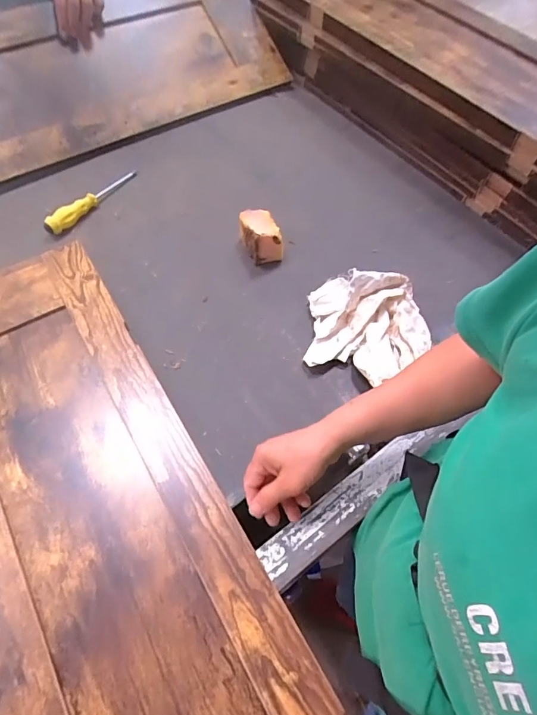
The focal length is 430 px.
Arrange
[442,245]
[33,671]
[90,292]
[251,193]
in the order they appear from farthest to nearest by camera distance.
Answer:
[251,193], [442,245], [90,292], [33,671]

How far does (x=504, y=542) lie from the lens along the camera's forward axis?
214 millimetres

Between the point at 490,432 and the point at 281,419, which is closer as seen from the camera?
the point at 490,432

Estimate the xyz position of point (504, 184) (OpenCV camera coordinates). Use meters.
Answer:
(0.391, -0.288, 0.719)

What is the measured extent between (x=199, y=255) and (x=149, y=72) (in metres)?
0.413

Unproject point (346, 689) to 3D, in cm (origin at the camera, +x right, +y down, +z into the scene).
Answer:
(19.0, 80.8, 105.5)

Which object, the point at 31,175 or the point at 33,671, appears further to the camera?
the point at 31,175

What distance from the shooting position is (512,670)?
7.85 inches

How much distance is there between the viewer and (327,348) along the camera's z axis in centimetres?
58.8

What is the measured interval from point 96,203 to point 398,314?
0.528 m

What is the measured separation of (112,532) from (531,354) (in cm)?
43.8

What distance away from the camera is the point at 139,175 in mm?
774

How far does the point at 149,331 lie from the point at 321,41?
0.651 m

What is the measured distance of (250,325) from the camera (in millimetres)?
629

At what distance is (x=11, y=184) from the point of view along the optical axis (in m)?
0.751

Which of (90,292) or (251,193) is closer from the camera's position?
(90,292)

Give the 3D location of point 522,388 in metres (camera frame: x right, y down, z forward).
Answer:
(0.148, 0.018, 0.253)

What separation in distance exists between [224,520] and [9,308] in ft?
1.407

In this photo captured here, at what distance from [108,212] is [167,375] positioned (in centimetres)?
33.7

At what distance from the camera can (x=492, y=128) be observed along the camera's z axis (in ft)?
2.252

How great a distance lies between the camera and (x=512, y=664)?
0.200m

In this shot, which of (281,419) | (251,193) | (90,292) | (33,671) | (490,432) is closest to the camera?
(490,432)

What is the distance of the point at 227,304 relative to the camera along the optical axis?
0.649m
